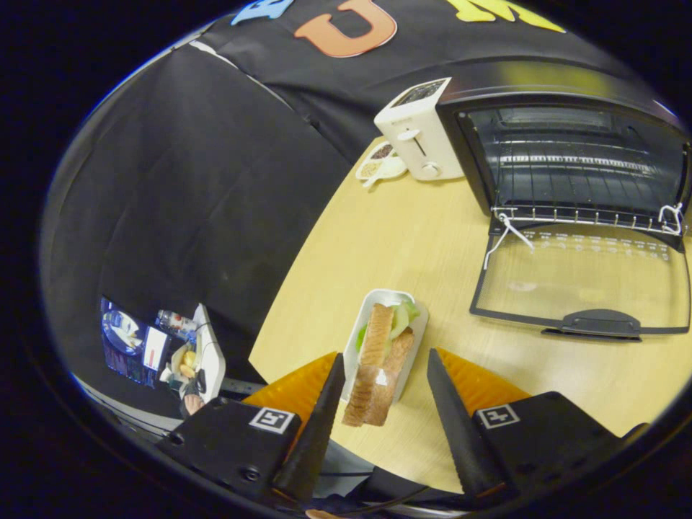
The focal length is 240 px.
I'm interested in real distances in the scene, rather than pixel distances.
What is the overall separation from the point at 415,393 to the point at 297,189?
870 mm

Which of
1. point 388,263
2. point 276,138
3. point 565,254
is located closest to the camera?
point 565,254

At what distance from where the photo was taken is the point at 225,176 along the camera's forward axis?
2.374ft

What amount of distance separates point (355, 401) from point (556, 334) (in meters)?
0.20

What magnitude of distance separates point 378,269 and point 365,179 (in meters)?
0.30

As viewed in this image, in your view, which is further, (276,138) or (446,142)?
(276,138)

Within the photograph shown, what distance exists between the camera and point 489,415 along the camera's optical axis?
5.2 centimetres

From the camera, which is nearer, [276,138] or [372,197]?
[372,197]

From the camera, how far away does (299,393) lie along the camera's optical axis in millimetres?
91

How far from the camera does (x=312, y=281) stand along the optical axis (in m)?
0.44

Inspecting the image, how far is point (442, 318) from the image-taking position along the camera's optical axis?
0.809ft

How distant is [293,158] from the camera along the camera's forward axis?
832 millimetres

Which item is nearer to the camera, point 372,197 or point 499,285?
point 499,285

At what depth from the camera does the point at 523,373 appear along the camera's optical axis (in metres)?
0.15

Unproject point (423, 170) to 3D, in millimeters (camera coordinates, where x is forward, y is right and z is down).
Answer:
(361, 126, -176)

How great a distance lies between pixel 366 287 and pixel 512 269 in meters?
0.20

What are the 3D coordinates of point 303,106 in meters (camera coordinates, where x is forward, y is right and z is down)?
(0.731, -0.198, -0.686)

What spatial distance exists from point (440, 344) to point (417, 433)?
0.12m

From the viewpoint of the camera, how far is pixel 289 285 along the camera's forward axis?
18.82 inches

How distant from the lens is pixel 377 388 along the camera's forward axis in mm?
128

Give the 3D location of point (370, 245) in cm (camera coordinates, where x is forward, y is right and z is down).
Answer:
(39.3, 4.0, -2.7)

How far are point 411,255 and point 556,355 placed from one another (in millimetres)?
243

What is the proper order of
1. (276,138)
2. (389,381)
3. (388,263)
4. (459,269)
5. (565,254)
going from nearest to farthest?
(389,381) < (565,254) < (459,269) < (388,263) < (276,138)
